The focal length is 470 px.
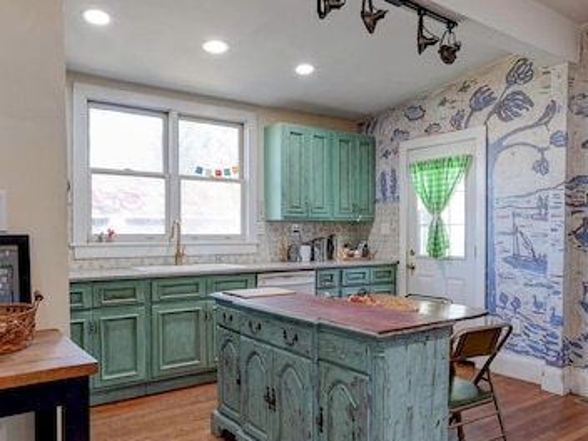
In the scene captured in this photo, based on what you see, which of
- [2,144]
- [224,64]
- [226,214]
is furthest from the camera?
[226,214]

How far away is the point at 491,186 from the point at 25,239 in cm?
376

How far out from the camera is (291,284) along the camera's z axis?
4.31m

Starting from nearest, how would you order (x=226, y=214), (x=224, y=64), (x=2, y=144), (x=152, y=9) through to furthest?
1. (x=2, y=144)
2. (x=152, y=9)
3. (x=224, y=64)
4. (x=226, y=214)

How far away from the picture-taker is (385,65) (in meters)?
4.18

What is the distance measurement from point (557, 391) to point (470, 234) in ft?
5.00

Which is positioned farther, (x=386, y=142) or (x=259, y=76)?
(x=386, y=142)

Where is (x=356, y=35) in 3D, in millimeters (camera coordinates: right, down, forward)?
(488, -1391, 3622)

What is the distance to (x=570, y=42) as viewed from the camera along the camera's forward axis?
3.53 metres

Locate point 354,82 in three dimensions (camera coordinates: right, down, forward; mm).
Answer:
(590, -1288, 4474)

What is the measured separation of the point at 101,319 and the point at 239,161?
2138 mm

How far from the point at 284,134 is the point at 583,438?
350 centimetres

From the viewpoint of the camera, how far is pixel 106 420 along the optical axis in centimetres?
311

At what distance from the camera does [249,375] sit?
8.37ft

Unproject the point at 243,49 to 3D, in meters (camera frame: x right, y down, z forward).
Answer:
(-0.38, -1.30, 3.71)

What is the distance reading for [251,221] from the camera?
15.9ft

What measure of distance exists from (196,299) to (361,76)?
2472 millimetres

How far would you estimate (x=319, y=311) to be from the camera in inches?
89.3

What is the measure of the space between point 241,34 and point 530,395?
3.48 metres

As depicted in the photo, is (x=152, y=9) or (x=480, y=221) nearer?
(x=152, y=9)

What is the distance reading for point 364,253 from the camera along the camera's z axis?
5.45m

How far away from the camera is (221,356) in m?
2.83

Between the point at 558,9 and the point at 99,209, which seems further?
the point at 99,209
